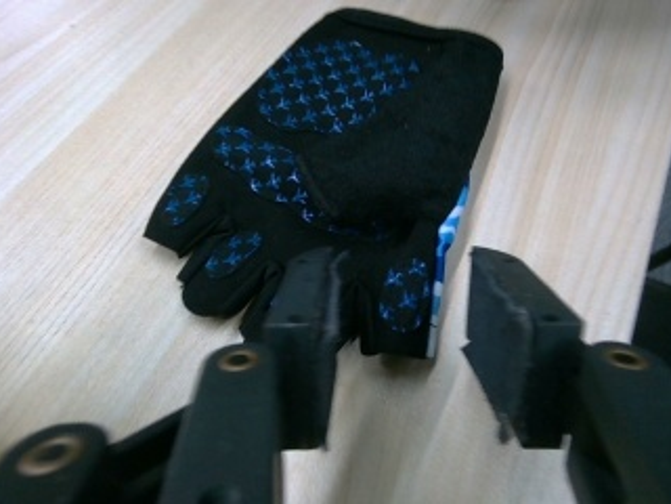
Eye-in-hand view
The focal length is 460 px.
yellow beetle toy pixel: Not in frame.
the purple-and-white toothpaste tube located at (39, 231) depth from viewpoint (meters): Purple-and-white toothpaste tube not found.
